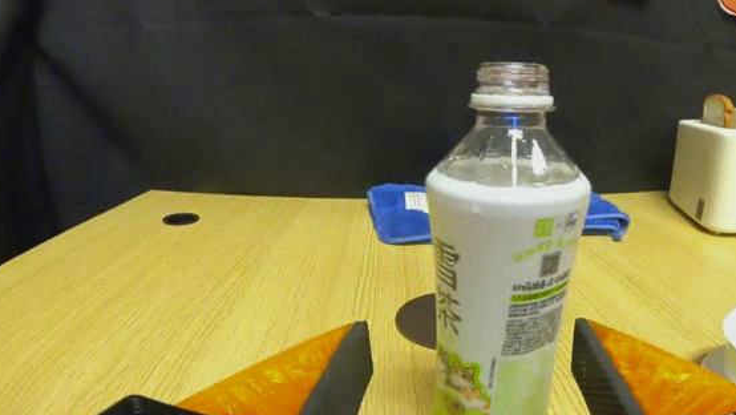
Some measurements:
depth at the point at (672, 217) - 51.3 cm
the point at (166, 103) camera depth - 64.2 cm
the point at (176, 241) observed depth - 49.2 cm
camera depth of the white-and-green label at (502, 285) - 12.6 cm
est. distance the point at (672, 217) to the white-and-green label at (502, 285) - 56.0 cm
